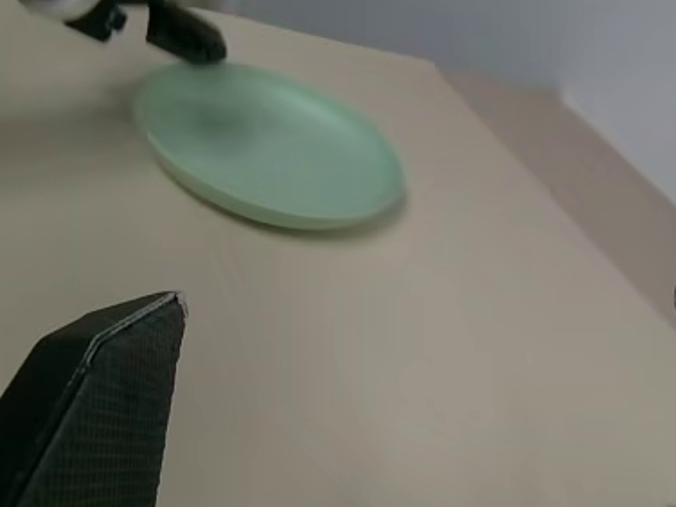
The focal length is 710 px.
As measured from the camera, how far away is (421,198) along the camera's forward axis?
540 mm

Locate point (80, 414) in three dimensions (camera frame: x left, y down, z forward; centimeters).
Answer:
(2.4, 1.5, 6.8)

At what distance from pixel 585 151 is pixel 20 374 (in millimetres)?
748

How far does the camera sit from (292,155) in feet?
1.67

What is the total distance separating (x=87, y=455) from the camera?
6.9 centimetres

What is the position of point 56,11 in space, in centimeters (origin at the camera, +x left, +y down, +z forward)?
(14.8, -12.8, 38.1)

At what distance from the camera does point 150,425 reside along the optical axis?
0.288ft

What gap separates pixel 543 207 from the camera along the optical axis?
60.8cm

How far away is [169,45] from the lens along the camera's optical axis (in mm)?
477

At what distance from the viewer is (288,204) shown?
1.507 ft

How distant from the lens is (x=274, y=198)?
459mm

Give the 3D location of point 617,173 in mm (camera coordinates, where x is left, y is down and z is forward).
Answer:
(-293, -84, 733)

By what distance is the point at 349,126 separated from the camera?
1.849 ft

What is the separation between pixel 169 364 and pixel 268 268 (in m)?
0.32

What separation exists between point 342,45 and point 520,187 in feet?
0.83
